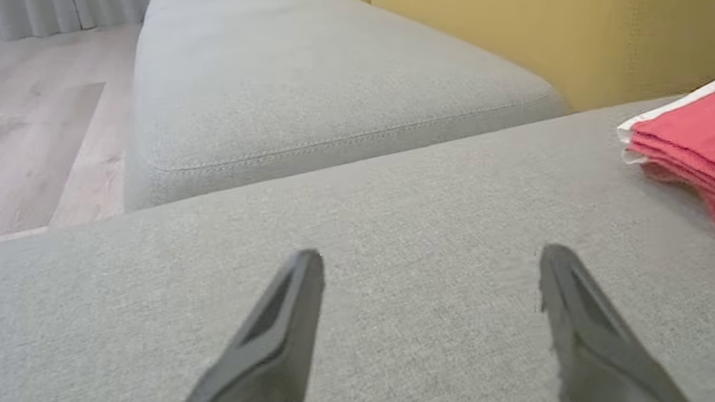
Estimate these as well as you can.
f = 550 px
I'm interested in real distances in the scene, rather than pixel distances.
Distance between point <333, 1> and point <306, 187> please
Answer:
They're about 93.7 centimetres apart.
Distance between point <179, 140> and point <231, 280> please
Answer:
They're about 35.7 centimetres apart.
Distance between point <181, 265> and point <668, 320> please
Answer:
They're about 26.8 centimetres apart.
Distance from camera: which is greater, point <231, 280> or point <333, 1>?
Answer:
Point <333, 1> is the more distant one.
